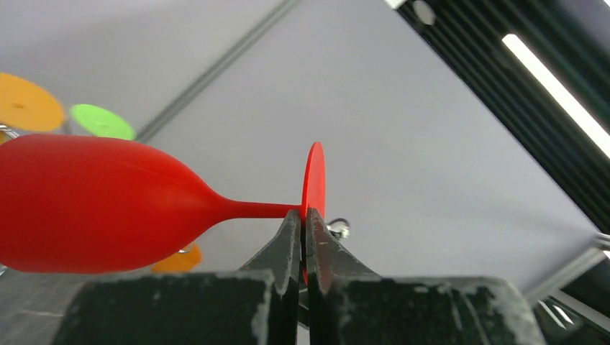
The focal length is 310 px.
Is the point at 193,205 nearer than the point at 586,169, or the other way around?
the point at 193,205

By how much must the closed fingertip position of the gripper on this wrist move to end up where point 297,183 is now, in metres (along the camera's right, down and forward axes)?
(-0.033, 0.010, 0.736)

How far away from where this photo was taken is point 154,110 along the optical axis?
0.880 meters

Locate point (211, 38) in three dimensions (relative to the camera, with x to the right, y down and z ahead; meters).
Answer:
(-0.254, -0.351, 0.802)

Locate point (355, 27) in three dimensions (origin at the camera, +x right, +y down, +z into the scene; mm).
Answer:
(128, -407, 862)

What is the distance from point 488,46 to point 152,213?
278.8cm

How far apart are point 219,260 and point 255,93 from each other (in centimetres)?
50.3

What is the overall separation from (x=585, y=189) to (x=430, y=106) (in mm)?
2248

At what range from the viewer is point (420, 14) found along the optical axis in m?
2.474

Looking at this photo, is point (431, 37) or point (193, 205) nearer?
point (193, 205)

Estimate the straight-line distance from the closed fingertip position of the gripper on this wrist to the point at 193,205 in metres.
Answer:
0.052

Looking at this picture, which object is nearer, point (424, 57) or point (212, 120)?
point (424, 57)

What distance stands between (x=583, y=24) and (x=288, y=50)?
179.2 centimetres

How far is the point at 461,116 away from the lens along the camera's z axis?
2.720 ft

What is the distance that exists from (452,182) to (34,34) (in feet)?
3.044

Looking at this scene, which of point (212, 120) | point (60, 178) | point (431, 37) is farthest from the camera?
point (431, 37)

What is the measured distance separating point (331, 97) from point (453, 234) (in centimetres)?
50.2

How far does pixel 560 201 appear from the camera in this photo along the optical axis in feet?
2.630

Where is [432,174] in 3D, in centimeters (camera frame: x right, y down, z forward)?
(33.2, 0.2, 83.9)

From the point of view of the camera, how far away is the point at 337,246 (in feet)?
0.307

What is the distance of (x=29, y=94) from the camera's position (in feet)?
1.066

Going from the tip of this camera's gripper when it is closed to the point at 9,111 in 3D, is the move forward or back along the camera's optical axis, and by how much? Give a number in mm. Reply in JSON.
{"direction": "forward", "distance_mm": 149}

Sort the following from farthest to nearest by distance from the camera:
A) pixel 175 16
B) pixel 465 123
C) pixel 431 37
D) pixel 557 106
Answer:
pixel 431 37
pixel 557 106
pixel 465 123
pixel 175 16

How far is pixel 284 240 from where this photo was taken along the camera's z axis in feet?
0.323

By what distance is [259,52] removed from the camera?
896 millimetres

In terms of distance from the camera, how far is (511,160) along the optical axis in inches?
32.08

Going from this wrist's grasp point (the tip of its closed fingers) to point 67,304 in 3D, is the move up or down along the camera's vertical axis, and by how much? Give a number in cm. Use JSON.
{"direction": "down", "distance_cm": 21.8}
